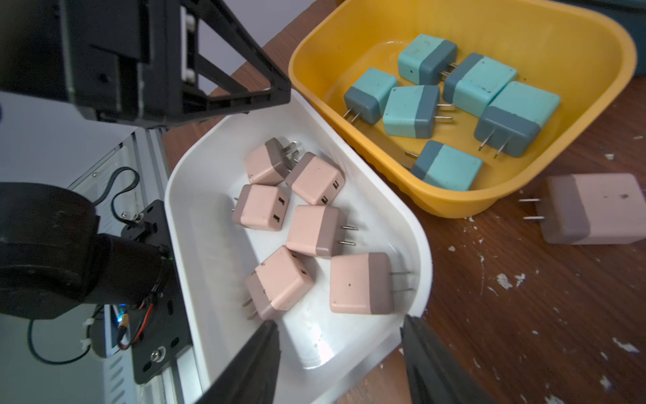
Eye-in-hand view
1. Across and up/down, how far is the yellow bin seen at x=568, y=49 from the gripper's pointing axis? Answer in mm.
171 millimeters to the right, 109 millimeters up
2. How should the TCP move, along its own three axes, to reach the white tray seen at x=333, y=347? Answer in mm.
1 millimeter to the left, 93 millimeters down, 54 millimeters forward
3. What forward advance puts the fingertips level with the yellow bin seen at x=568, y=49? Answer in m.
0.133 meters
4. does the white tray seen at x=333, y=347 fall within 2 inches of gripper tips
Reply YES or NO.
NO
